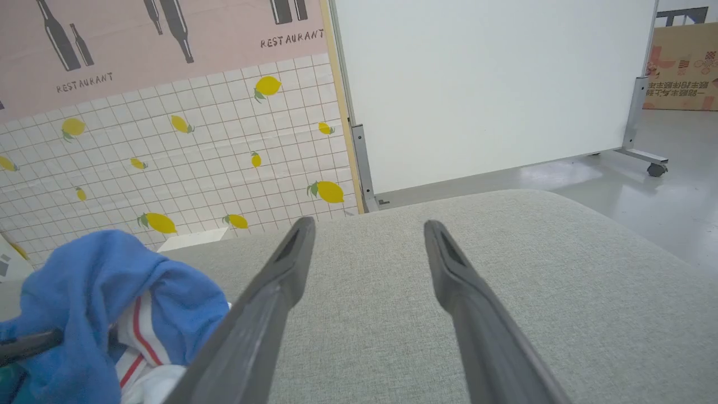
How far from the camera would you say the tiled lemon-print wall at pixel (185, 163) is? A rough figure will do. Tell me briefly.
84 centimetres, roughly.
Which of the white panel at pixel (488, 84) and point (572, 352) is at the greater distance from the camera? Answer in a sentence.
The white panel at pixel (488, 84) is farther.
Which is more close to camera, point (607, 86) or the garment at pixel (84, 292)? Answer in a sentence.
The garment at pixel (84, 292) sits closer.
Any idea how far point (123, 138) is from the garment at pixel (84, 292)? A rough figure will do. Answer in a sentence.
My estimate is 84 centimetres.
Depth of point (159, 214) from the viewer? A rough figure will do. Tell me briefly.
91 centimetres.
